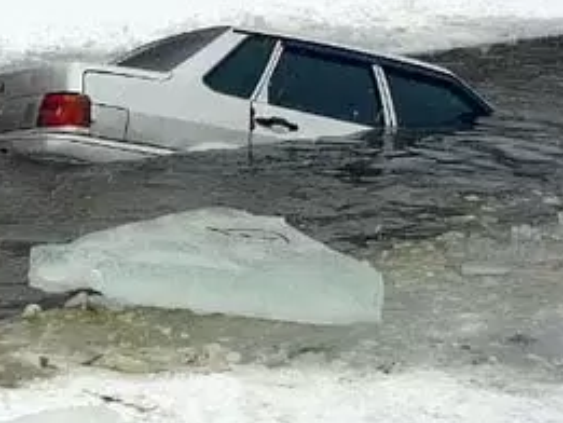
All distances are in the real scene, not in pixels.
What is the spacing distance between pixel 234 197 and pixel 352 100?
1161mm

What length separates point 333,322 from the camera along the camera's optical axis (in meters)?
5.45

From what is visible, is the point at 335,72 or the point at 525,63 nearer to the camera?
the point at 335,72

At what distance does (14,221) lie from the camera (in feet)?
22.8

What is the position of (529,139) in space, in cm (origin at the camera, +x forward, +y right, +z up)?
(933, 168, 51)

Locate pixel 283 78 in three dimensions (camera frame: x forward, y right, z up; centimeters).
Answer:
(794, 1, 80)

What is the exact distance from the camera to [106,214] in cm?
714

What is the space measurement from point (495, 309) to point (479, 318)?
0.16 m

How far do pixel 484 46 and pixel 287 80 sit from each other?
18.7 feet

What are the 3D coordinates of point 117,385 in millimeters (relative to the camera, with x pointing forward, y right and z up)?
(4524, -568, -602)

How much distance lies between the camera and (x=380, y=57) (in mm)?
8413

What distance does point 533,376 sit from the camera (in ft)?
16.1

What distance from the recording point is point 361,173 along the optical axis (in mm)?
8161

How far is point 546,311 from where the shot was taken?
578 cm

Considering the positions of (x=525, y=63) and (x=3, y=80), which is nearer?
(x=3, y=80)

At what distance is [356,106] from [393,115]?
0.33 meters

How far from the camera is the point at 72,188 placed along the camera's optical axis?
753 centimetres

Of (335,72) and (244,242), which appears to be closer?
(244,242)

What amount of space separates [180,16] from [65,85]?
613 centimetres

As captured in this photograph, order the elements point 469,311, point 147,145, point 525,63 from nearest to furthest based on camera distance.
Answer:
point 469,311 < point 147,145 < point 525,63

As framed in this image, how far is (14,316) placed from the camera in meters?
5.48

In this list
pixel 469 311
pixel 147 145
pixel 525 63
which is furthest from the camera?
pixel 525 63

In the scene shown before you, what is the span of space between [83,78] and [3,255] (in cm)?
149
